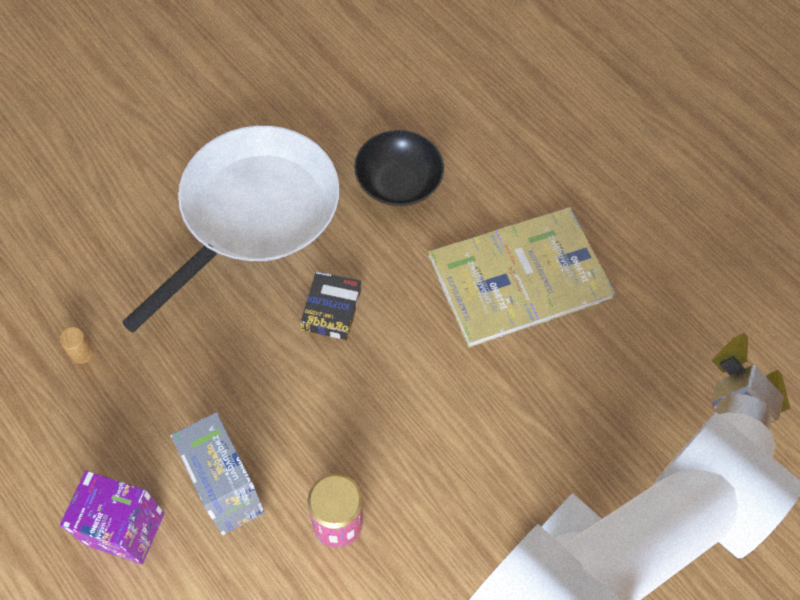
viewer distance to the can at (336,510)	4 feet
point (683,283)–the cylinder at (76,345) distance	3 feet
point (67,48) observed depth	5 feet
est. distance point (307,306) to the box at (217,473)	1 foot
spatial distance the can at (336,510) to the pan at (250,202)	2 feet
